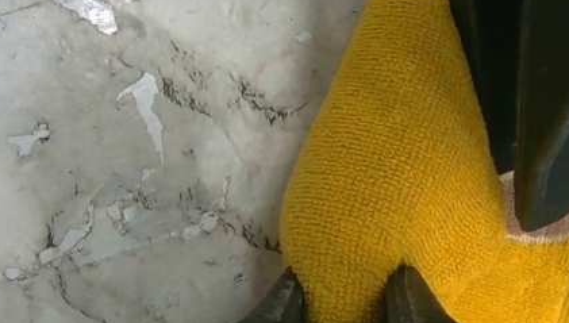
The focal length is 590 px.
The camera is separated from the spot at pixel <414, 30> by 14.0 cm.
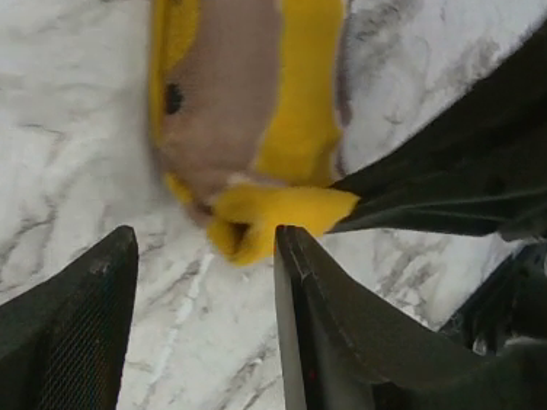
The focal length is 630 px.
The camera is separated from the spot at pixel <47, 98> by 21.2 cm.
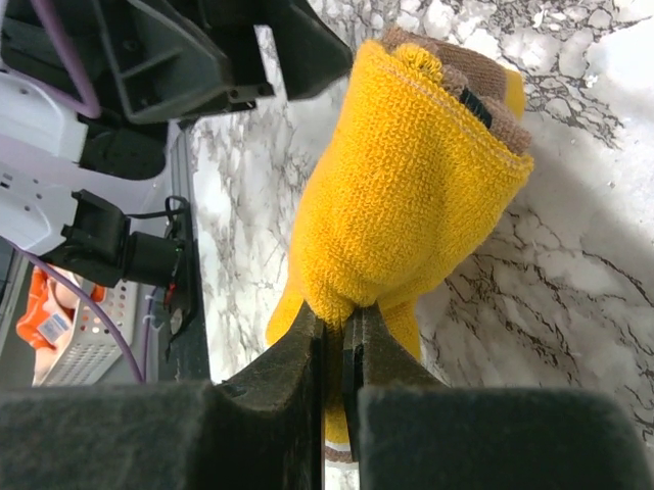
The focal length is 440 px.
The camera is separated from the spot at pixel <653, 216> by 15.7 cm.
